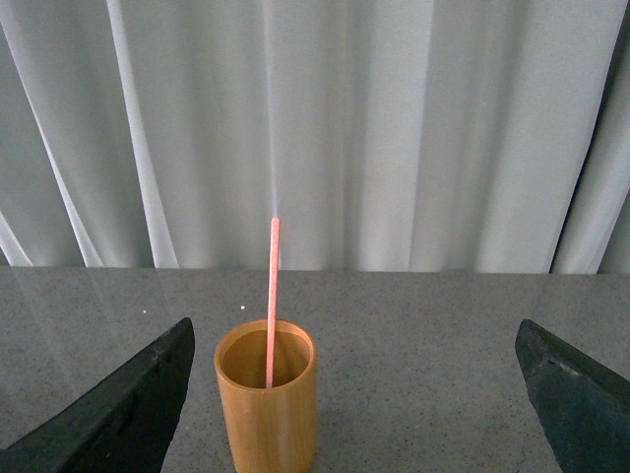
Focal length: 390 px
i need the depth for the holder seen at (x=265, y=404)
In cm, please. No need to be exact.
29
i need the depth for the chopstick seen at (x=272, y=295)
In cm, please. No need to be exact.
34
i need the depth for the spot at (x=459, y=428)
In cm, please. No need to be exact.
39
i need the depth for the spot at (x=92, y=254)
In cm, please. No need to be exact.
65
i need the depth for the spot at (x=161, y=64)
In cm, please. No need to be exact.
49
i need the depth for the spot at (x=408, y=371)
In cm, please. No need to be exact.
46
